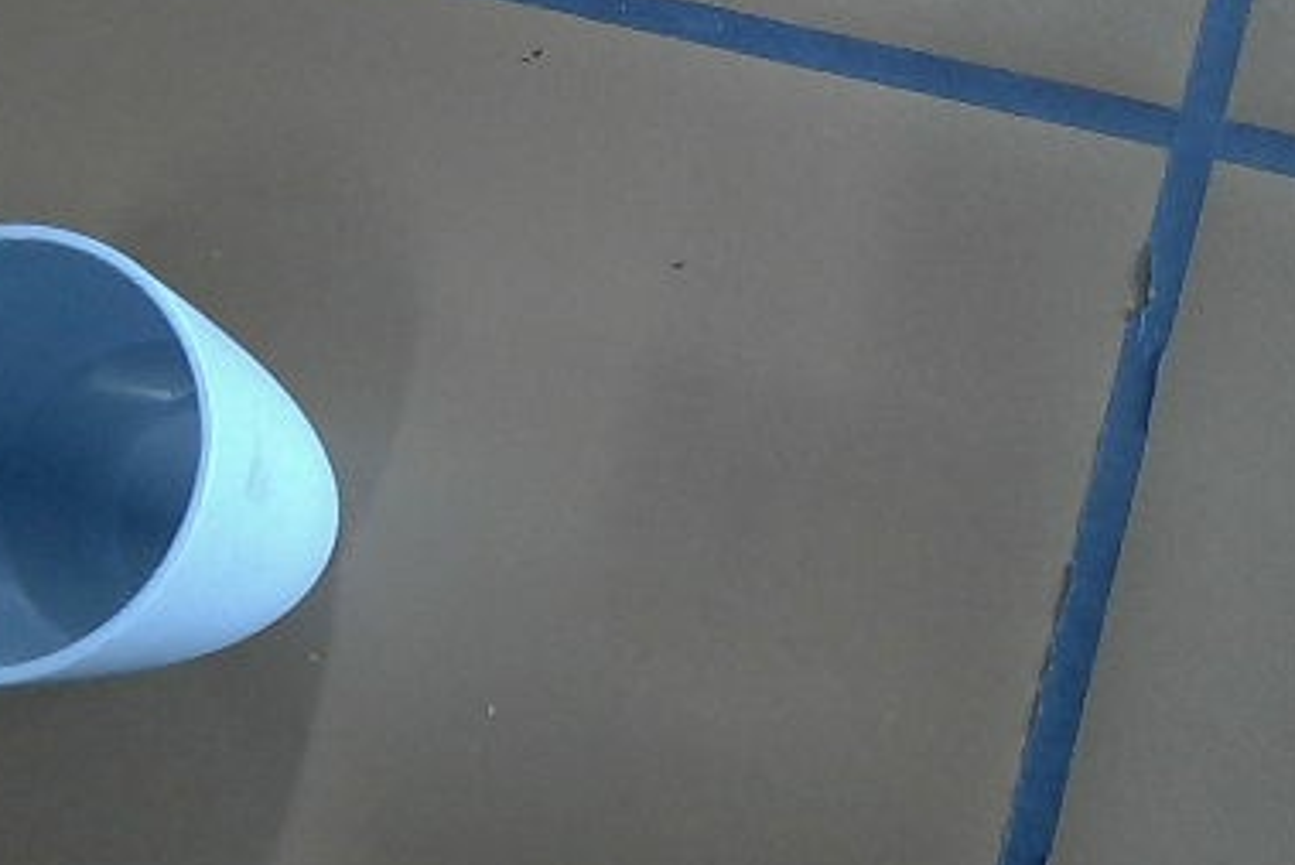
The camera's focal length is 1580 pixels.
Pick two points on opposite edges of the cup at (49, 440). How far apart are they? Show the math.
True span ≈ 7.9 cm
Edges: (26, 226), (76, 675)
Span in the image = sqrt((76 - 26)^2 + (675 - 226)^2) = 452 px
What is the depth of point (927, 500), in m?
0.360
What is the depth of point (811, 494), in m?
0.363
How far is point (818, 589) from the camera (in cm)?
35.9
